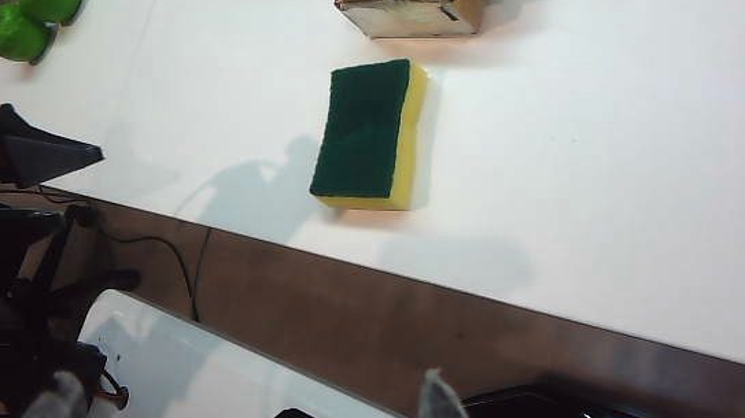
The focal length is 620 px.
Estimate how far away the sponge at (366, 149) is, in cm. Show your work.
Physical size: about 10.6 cm
Opposite edges: (358, 209), (379, 64)
Apparent size = sqrt((379 - 358)^2 + (209 - 64)^2) = 147 px
Depth = focal length * physical size / apparent size = 620 * 10.6 / 147 = 44.7 cm
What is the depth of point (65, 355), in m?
0.554
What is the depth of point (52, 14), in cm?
89.0
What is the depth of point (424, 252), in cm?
41.4
